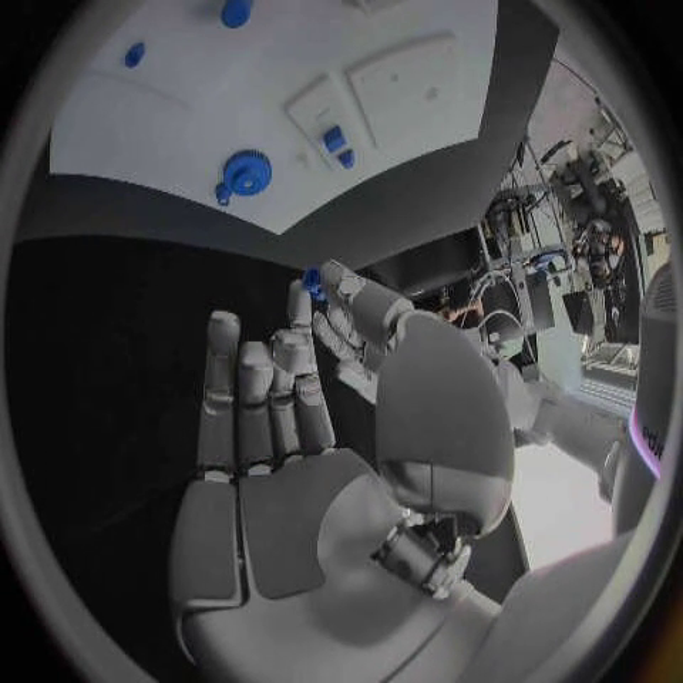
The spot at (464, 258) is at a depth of 1.227 m.
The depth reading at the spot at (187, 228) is 0.239 m.
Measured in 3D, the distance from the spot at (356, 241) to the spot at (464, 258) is 1.206 m.
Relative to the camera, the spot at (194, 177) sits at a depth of 0.162 m.
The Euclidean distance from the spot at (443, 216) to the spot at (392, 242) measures 0.180 m.
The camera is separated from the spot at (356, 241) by 0.512 m.
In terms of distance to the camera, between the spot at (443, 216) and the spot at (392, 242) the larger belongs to the spot at (392, 242).
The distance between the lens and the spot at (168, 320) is 0.412 m.
